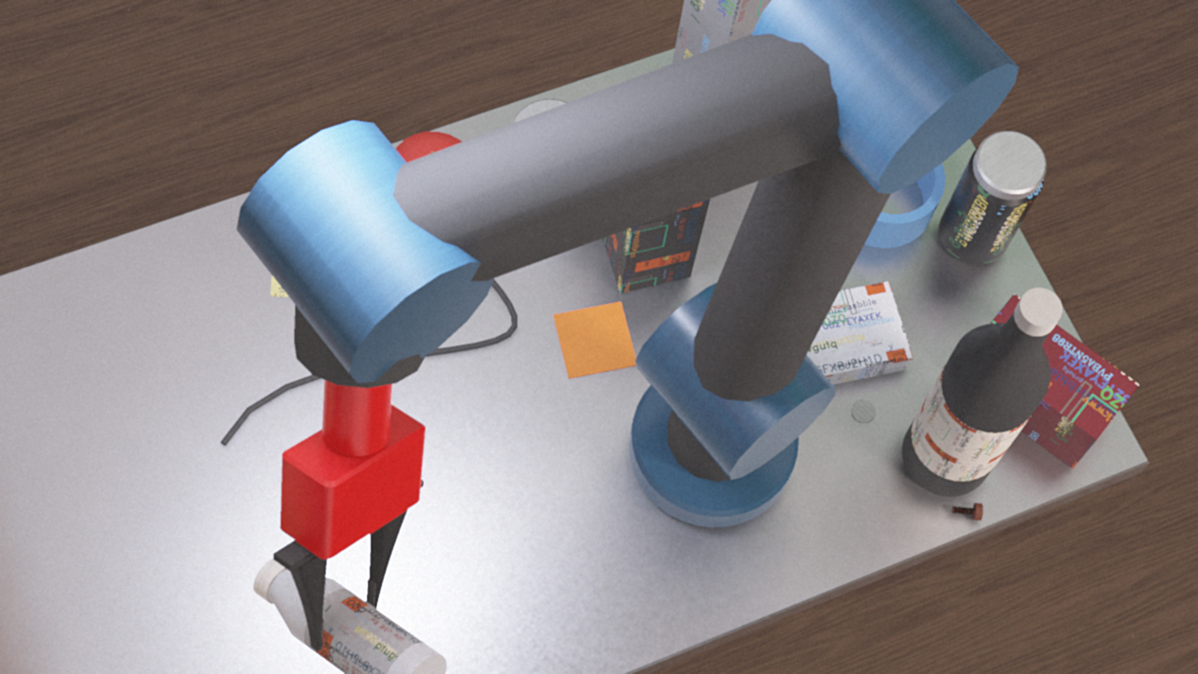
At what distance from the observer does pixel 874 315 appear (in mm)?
1737

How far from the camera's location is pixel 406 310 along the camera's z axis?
116.1 cm

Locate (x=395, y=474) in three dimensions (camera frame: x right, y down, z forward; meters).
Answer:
(-0.129, 0.087, 1.304)

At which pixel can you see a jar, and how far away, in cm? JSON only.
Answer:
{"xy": [992, 197], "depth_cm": 168.2}

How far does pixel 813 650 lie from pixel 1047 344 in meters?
0.69

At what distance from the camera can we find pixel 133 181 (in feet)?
8.03

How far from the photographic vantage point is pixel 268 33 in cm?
253.9

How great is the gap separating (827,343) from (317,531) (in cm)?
58.8

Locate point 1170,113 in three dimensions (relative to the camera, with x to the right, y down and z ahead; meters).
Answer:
(0.717, -0.280, 2.579)

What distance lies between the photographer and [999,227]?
1.72m

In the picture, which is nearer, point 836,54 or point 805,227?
point 836,54

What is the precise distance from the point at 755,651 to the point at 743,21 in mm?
867

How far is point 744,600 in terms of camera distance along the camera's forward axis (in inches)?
65.32

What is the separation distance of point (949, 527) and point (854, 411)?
124 millimetres

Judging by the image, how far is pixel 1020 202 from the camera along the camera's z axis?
1.68 metres

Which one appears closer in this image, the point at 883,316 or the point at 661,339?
the point at 661,339

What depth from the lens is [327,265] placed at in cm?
116.0

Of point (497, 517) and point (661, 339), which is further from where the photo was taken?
point (497, 517)
